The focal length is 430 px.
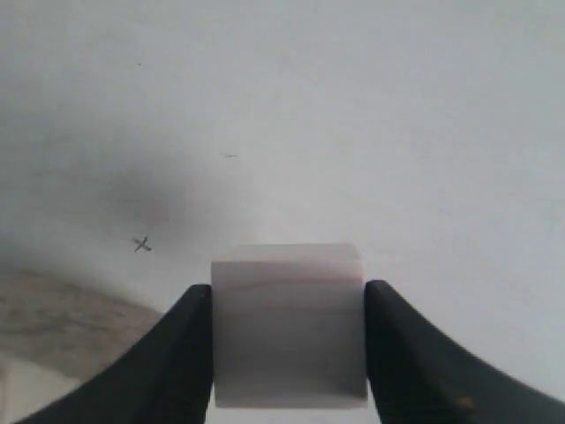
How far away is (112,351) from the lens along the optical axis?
160mm

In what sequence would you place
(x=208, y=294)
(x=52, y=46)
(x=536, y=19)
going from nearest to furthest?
(x=208, y=294) < (x=536, y=19) < (x=52, y=46)

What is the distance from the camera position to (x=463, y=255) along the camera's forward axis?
0.20 meters

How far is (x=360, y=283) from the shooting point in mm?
112

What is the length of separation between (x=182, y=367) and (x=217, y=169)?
129mm

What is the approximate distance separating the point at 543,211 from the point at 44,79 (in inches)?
9.51

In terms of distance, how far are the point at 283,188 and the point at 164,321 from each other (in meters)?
0.12

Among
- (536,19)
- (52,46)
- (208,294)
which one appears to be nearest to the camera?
(208,294)

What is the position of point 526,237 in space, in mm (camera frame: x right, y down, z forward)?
(109, 19, 194)

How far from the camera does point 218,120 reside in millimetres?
207

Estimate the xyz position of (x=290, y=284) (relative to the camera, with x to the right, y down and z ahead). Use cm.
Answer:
(0.3, 2.3, 11.3)

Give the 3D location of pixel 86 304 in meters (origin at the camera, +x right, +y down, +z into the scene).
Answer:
(-0.087, 0.049, 0.196)

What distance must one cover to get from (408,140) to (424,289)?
0.07m

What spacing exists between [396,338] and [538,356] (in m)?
0.14

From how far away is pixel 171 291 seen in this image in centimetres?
21.0

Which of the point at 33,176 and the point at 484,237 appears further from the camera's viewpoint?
the point at 33,176

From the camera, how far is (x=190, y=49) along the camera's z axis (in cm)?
20.8

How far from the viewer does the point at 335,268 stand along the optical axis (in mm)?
112

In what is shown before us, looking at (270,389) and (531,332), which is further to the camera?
(531,332)

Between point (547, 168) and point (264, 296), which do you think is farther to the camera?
point (547, 168)

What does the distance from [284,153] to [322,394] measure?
11.6 centimetres

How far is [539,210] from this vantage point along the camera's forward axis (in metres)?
0.19

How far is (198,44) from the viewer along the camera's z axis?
8.19 inches
